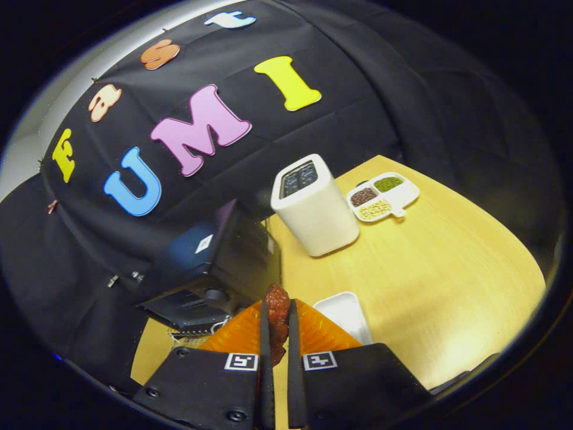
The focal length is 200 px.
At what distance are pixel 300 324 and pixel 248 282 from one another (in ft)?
0.62

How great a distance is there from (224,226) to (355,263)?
0.25 metres

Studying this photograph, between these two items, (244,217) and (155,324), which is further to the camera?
(155,324)

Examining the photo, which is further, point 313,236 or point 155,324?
point 155,324

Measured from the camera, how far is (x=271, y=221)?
0.67 metres

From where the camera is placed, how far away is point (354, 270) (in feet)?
1.07

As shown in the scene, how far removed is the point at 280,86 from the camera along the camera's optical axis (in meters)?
0.61

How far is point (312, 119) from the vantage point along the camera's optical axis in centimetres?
68.6

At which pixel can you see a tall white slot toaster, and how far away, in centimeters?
(315,209), 32.3 centimeters

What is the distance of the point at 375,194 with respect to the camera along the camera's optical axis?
0.45 m

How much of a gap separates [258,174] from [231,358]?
2.499 feet

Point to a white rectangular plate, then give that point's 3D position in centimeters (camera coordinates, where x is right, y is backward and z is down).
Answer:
(347, 315), at (9.4, -25.0, 17.3)

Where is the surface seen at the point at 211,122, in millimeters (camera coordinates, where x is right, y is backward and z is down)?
(-286, -645, -421)

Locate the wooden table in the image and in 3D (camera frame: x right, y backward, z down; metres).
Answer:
[426, 286], at (0.208, -0.214, 0.117)

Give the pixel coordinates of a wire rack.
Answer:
[193, 338]

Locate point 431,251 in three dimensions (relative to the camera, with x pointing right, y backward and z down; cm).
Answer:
(24.1, -25.4, 6.5)

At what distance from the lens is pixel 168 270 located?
0.30 m

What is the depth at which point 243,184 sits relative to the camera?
0.78 m

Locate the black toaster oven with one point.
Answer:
(231,254)

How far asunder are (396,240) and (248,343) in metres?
0.33

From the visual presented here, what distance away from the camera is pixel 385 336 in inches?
7.55

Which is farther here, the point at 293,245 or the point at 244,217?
the point at 293,245
